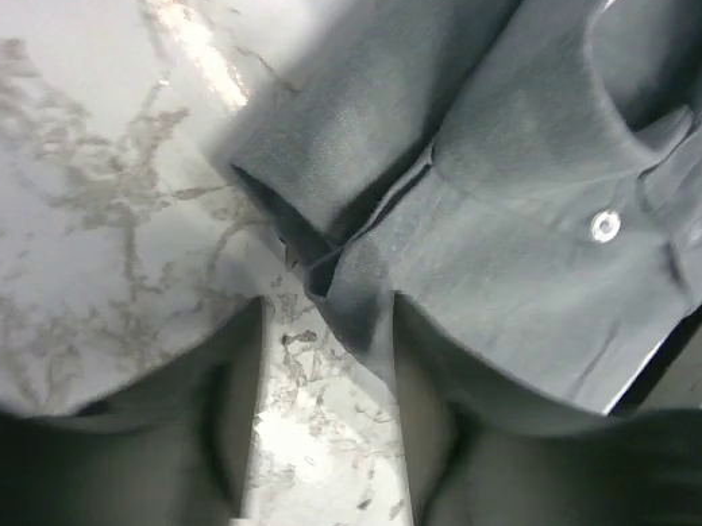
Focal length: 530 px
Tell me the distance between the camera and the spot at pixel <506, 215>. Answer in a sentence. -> The distance between the lens and the spot at pixel <506, 215> is 0.169m.
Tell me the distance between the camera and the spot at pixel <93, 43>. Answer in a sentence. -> The distance between the lens and the spot at pixel <93, 43> is 0.103m.
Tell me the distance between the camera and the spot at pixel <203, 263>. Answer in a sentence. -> The distance between the lens and the spot at pixel <203, 263> is 0.137m.
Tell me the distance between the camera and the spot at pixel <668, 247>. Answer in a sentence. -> The distance between the lens and the spot at pixel <668, 247> is 0.224m.
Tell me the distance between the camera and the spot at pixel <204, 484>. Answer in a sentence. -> The distance between the lens and the spot at pixel <204, 484> is 0.074m.
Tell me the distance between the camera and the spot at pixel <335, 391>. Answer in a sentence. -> The distance between the lens and the spot at pixel <335, 391> is 0.188m.
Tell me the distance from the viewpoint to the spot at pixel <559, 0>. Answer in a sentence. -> The spot at pixel <559, 0> appears at a camera distance of 0.124m.
